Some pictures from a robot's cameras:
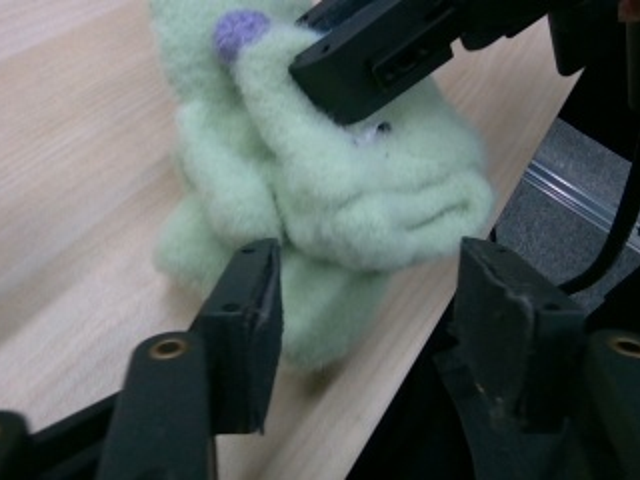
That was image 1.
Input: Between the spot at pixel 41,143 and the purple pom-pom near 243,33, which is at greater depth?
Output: The spot at pixel 41,143.
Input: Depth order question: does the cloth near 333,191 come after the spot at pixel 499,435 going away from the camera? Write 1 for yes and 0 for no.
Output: 0
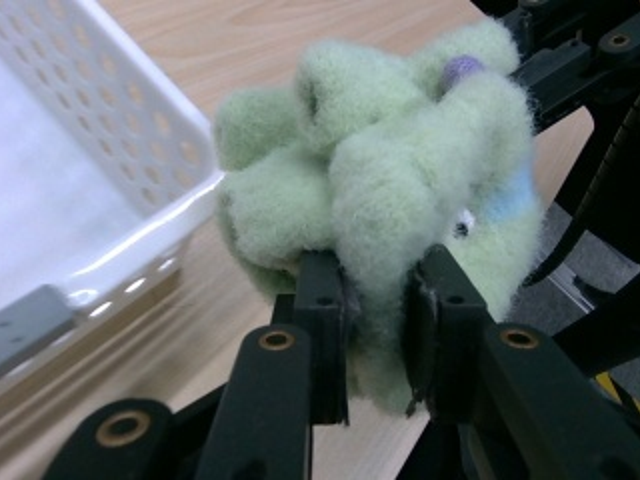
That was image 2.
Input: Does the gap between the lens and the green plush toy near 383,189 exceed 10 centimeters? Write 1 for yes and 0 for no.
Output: 0
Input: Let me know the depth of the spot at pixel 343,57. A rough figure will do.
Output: Roughly 8 centimeters.
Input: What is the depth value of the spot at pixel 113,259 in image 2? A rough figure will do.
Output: It's roughly 11 centimeters from the lens.
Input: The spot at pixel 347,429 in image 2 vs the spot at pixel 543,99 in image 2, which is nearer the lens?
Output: That's the spot at pixel 543,99 in image 2.
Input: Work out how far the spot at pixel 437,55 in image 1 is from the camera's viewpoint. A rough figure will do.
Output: Its depth is about 11 centimeters.
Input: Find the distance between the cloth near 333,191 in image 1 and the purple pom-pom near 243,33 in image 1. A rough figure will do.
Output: approx 5 centimeters
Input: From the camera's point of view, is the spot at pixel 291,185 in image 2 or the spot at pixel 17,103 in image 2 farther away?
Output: The spot at pixel 17,103 in image 2 is further.
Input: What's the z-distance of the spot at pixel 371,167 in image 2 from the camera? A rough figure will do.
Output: Roughly 8 centimeters.
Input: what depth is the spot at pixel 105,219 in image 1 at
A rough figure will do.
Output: 15 centimeters, roughly.
